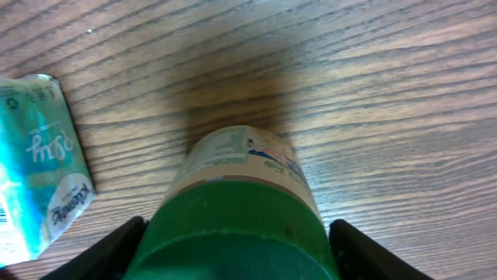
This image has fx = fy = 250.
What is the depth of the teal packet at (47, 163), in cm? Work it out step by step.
Real size ≈ 8.2 cm
Opposite edges: (47, 75), (47, 246)
Size in the image = 246 − 75 = 171 px
Distance from the camera = focal length × real size ÷ size in the image = 250 × 8.2 ÷ 171 = 12.0 cm
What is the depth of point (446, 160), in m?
0.143
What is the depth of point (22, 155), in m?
0.101
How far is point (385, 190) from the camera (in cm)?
15.0
